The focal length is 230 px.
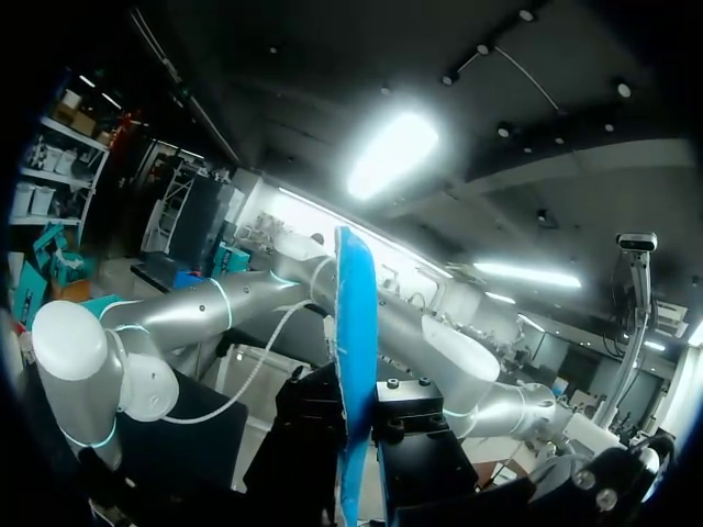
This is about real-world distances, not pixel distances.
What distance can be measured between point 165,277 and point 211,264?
50.8 centimetres

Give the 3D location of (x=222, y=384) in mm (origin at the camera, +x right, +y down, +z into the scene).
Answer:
(-896, 706, 1142)

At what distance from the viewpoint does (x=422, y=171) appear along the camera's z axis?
2.689 m

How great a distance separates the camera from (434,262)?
5131mm

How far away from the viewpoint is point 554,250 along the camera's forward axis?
8.602ft

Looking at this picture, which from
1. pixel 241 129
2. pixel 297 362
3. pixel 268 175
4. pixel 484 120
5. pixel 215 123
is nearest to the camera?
pixel 297 362

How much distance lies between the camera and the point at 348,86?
169.6 cm

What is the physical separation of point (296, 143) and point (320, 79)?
171.0 cm

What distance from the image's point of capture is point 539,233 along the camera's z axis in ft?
8.338

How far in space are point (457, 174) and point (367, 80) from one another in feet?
4.813

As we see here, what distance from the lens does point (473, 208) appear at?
2993 millimetres

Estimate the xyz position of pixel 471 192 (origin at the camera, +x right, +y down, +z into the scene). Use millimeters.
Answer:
(1237, -928, 2358)

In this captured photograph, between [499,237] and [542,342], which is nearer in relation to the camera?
[499,237]

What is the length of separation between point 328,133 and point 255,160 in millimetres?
2209

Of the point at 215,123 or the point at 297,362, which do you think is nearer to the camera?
the point at 297,362

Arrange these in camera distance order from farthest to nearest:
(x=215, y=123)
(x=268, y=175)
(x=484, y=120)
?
(x=268, y=175), (x=215, y=123), (x=484, y=120)

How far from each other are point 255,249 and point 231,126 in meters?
2.514

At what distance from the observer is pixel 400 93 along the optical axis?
5.270ft

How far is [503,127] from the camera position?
143.0 centimetres

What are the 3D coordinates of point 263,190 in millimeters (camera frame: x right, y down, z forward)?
(-2195, -1797, 4475)

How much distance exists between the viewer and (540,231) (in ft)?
8.157

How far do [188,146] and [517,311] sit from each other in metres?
8.778

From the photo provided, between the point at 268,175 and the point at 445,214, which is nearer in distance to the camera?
the point at 445,214
